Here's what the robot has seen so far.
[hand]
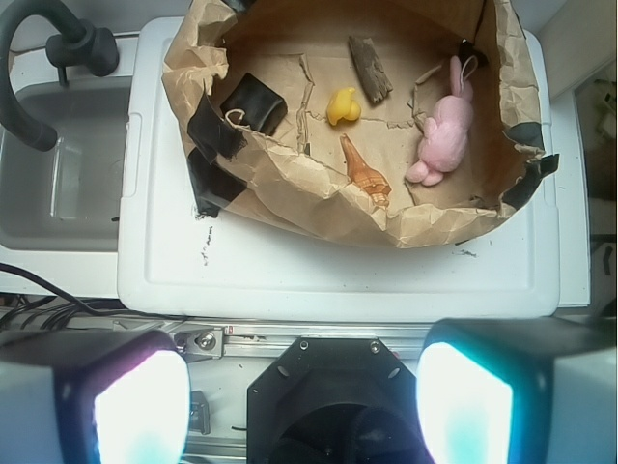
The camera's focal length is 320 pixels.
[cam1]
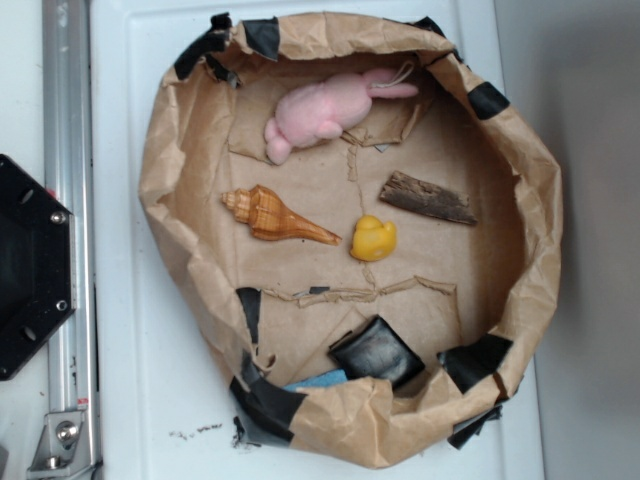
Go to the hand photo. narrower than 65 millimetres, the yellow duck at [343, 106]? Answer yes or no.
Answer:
yes
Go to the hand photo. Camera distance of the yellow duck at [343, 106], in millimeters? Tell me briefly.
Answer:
Depth: 281 millimetres.
